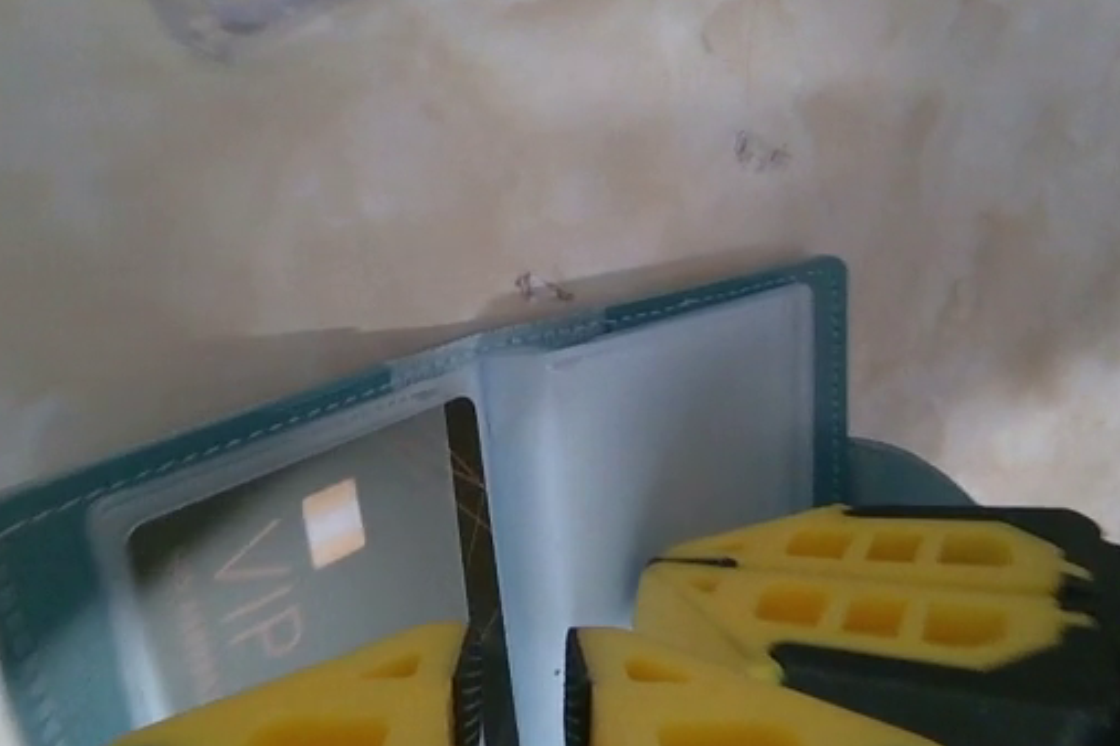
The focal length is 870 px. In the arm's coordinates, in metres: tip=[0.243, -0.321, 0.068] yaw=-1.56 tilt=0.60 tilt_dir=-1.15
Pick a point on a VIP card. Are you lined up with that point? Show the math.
VIP card: pixel (301, 544)
Going straight down, the gripper lands at: (374, 525)
Offset right in the picture ≈ -0.012 m
Offset up in the picture ≈ 0.001 m
Picture right, in the arm's axes = (cos(yaw), sin(yaw)) = (cos(-1.56), sin(-1.56)) = (0.011, -1.000)
Picture up, in the arm's axes = (-sin(yaw), cos(yaw)) = (1.000, 0.011)
Move = offset right × picture right + offset up × picture up = -0.012 × (0.011, -1.000) + 0.001 × (1.000, 0.011) = (0.001, 0.012) m
Target = tip + move = (0.243, -0.321) + (0.001, 0.012) = (0.244, -0.309) m
Length of the move = √(0.001² + 0.012²) = 0.012 m
Lined up (within 0.02 m)? 0.012 < 0.02, so yes
